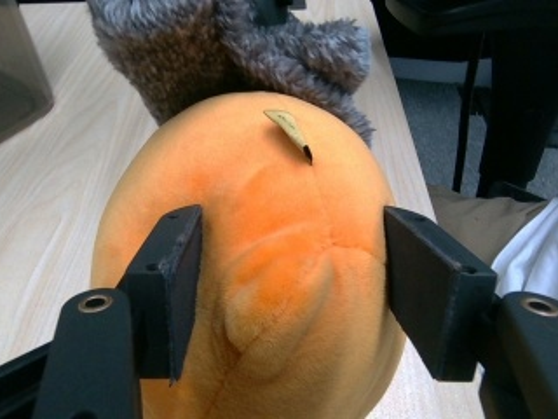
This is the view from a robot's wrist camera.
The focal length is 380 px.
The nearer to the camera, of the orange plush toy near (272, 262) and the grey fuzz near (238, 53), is the orange plush toy.
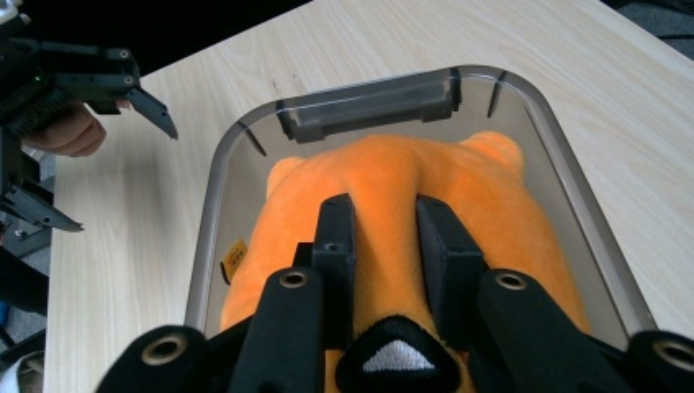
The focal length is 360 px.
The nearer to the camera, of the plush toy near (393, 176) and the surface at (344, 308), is the surface at (344, 308).
